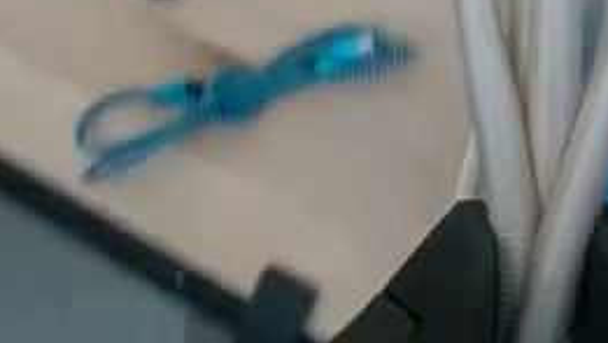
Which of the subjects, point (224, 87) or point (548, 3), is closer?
point (548, 3)

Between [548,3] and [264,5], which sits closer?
[548,3]

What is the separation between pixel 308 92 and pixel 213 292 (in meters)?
0.10

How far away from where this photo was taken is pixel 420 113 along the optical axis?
0.985 feet

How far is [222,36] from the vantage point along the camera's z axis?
32.5 centimetres

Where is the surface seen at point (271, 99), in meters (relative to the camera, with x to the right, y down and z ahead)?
(-0.012, -0.031, 0.322)

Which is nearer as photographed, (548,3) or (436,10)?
(548,3)

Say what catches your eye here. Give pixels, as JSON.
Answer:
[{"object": "beige looped cable", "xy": [550, 24]}, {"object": "teal cable", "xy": [236, 94]}]

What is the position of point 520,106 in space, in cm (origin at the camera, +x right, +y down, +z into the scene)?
(2.8, -0.8, 9.4)

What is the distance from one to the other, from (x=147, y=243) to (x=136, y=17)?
0.327 ft

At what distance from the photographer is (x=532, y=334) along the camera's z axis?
8.6 centimetres

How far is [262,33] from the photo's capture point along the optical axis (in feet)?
1.04

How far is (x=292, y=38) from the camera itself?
31.4cm

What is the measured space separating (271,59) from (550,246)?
0.785 ft

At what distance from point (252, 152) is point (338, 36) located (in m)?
0.06

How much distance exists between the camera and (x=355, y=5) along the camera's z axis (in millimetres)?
302

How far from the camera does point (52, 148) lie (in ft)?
1.20

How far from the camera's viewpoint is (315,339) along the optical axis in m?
0.34
